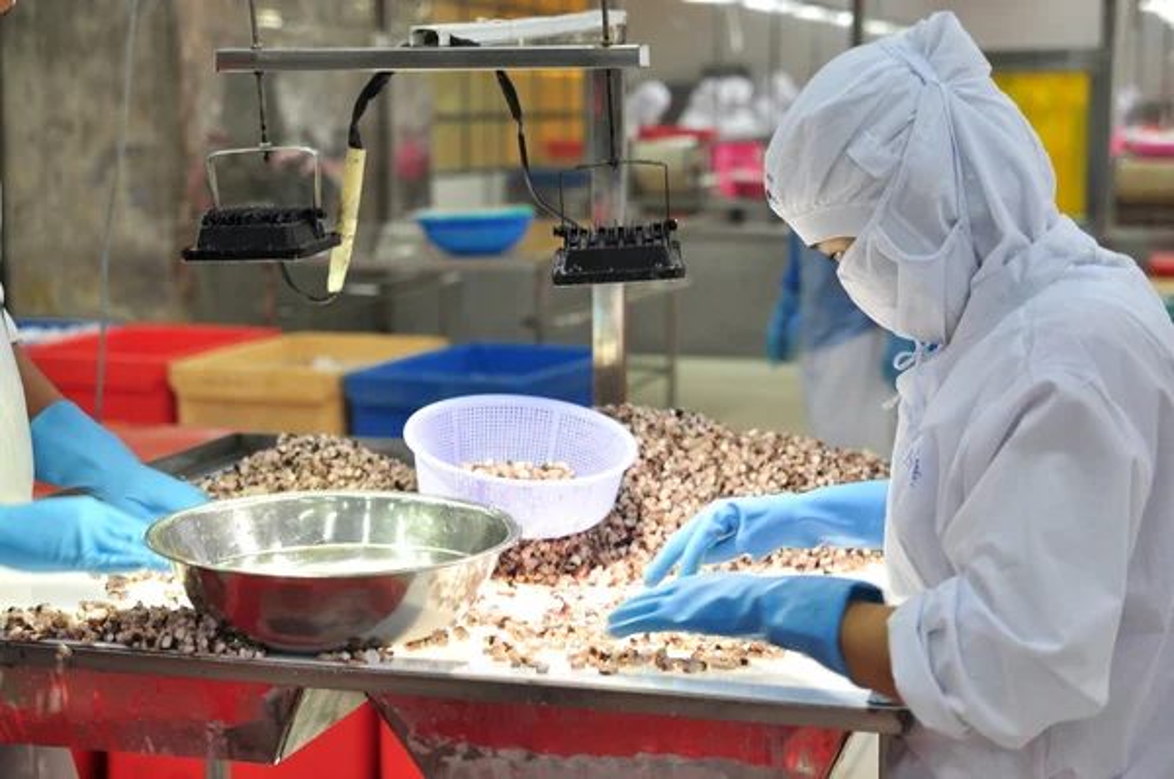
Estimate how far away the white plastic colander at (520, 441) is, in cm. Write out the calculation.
Endpoints: (413, 414), (615, 503)
Actual span ≈ 34.9 cm
Span in the image = √((615 − 413)² + (503 − 414)²) = 221 px
Focal length ≈ 1440 px
Depth = focal length × actual span / span in the image = 1440 × 34.9 / 221 = 227.4 cm
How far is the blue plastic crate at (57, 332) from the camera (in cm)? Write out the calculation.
Endpoints: (17, 332), (98, 327)
Actual span ≈ 25.6 cm
Span in the image = √((98 − 17)² + (332 − 327)²) = 81 px
Depth = focal length × actual span / span in the image = 1440 × 25.6 / 81 = 455.1 cm
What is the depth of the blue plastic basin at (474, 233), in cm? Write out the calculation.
Endpoints: (416, 222), (533, 216)
Actual span ≈ 38.1 cm
Span in the image = √((533 − 416)² + (222 − 216)²) = 117 px
Depth = focal length × actual span / span in the image = 1440 × 38.1 / 117 = 468.9 cm
